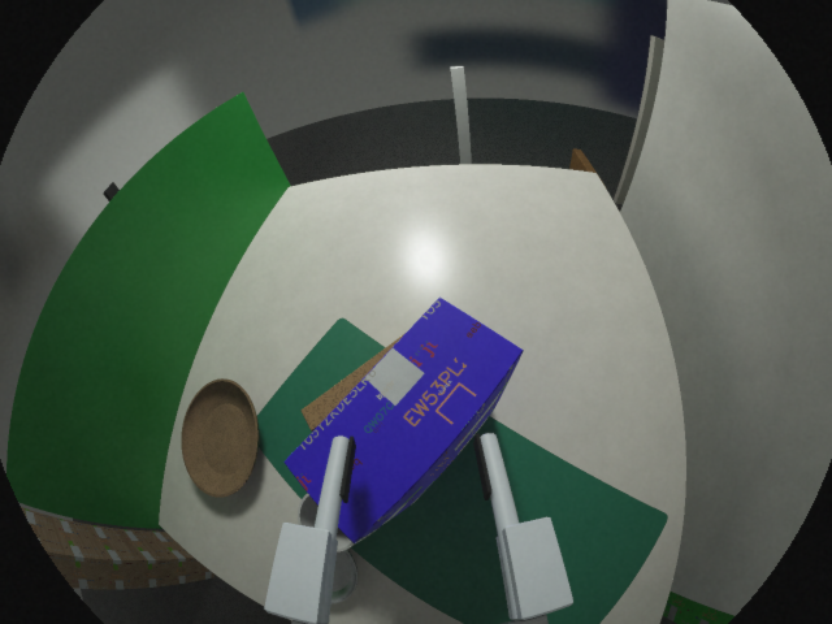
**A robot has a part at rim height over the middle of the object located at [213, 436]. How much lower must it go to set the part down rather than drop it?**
0.024 meters.

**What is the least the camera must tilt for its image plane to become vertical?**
57°.

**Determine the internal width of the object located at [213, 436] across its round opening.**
0.195 meters.

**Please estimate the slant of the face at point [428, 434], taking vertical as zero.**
90°.

